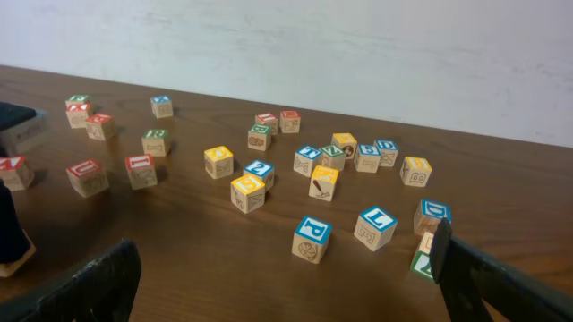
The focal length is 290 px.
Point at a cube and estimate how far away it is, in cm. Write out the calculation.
Pixel: (377, 224)
Edge pixels: (362, 242), (387, 212)
Size in the image = sqrt((387 - 362)^2 + (242 - 212)^2) = 39 px
Actual size: about 4.2 cm
Depth = focal length * actual size / size in the image = 290 * 4.2 / 39 = 31.2 cm
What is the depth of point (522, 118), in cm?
55.6
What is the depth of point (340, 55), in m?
0.554
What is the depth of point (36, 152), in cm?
41.0
